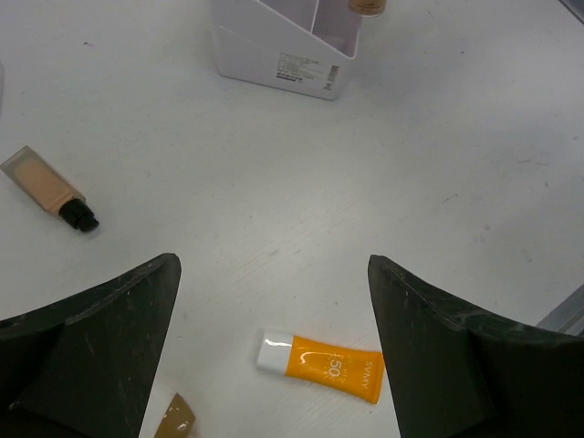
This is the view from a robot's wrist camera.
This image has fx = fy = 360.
1. After a horizontal flip of the image, would the white cap at (276, 344) sit on the right side of the beige bottle at (27, 169)?
no
2. If someone named the wrong side of the white cap at (276, 344) for the beige bottle at (27, 169) from the camera's view, which side would a correction say: right or left?
left
3. Ranked by vertical place in the image, with rank 1 nearest the top edge, which of the beige bottle at (27, 169) or the white cap at (276, 344) has the lower-numbered rank?
the beige bottle
